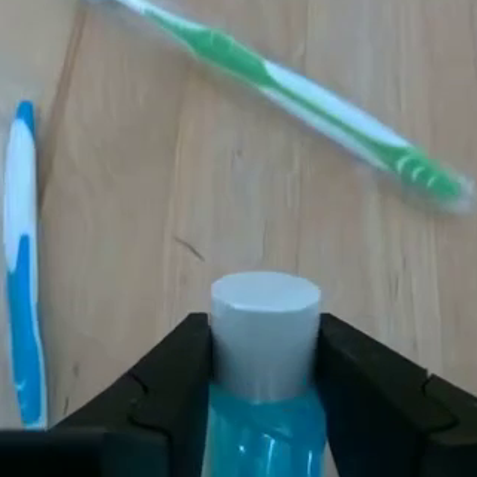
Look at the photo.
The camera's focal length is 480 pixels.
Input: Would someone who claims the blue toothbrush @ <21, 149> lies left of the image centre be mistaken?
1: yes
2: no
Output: 2: no
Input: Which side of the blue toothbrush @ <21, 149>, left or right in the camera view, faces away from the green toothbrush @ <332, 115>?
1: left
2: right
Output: 1: left
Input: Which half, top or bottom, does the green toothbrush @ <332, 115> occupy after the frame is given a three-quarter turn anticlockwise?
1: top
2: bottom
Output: 2: bottom
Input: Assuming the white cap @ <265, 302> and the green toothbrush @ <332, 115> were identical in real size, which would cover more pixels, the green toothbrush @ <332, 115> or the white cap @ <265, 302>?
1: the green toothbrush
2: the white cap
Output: 2: the white cap
